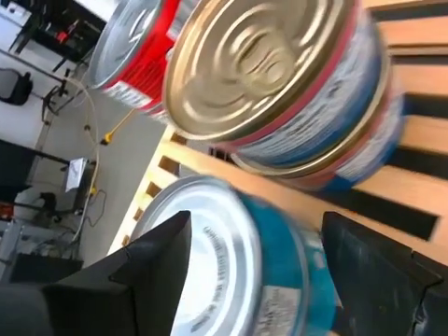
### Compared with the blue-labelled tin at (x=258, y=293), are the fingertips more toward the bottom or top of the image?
Top.

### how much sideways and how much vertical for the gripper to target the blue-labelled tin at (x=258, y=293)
Left by 0.1 centimetres / down by 1.8 centimetres.

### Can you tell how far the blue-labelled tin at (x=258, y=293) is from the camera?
Roughly 10.1 centimetres.

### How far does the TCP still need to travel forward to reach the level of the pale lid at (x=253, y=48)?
Roughly 2.0 centimetres.

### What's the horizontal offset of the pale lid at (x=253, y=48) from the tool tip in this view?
Left by 0.3 centimetres.

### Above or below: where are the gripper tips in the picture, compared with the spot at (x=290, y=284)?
Above.

